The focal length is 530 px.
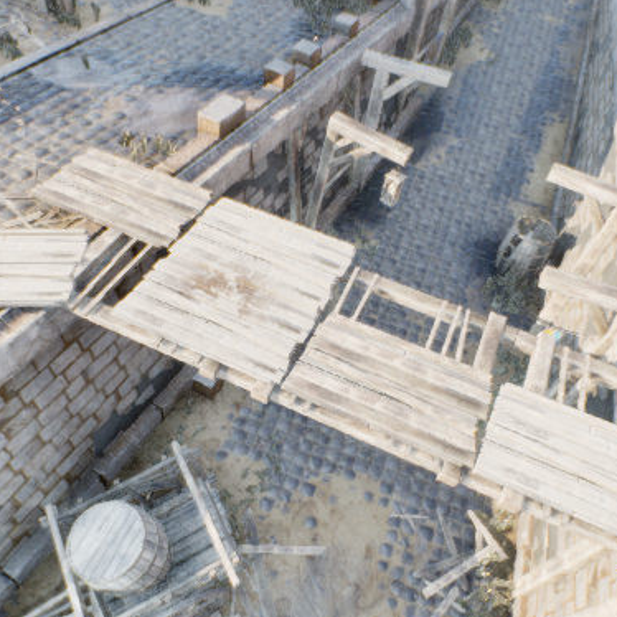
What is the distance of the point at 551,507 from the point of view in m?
4.99

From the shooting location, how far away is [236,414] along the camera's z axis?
30.0 ft

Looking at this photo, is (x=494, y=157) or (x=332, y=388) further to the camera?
(x=494, y=157)

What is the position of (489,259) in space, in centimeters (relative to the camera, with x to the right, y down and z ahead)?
(427, -106, 1288)

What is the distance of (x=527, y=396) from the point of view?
5.71 meters

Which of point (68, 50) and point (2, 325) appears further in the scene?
point (68, 50)

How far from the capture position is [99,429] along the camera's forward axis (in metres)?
7.69

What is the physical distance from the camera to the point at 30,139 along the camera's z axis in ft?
27.2

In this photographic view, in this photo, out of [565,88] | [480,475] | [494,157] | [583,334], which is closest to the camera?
[480,475]

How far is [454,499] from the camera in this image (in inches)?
337

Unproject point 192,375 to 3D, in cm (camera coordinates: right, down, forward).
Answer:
(-206, 123, 919)

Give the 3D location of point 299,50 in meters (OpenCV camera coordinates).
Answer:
(-0.18, -4.64, 10.43)

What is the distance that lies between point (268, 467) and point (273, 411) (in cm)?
110

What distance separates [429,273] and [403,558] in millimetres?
6613

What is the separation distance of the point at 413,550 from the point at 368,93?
33.2 feet

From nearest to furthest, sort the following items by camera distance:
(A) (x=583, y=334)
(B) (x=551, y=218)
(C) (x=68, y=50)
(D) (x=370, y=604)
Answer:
(D) (x=370, y=604)
(A) (x=583, y=334)
(C) (x=68, y=50)
(B) (x=551, y=218)

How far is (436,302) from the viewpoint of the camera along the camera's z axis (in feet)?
22.0

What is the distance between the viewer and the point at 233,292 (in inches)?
246

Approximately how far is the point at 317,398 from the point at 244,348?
3.26 feet

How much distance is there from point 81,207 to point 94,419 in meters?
2.98

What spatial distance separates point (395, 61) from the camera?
36.8 ft

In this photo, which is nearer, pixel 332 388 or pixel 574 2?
pixel 332 388

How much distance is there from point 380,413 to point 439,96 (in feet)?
44.6
